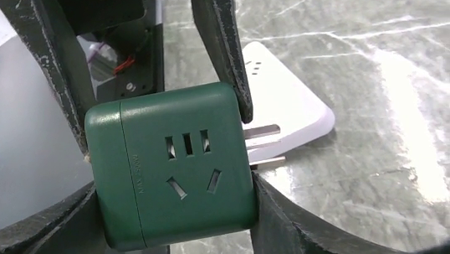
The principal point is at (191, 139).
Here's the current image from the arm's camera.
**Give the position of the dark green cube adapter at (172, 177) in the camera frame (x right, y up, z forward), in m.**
(-0.007, -0.013, 0.117)

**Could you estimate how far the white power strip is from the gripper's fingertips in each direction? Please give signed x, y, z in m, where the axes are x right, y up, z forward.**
(0.099, 0.040, 0.159)

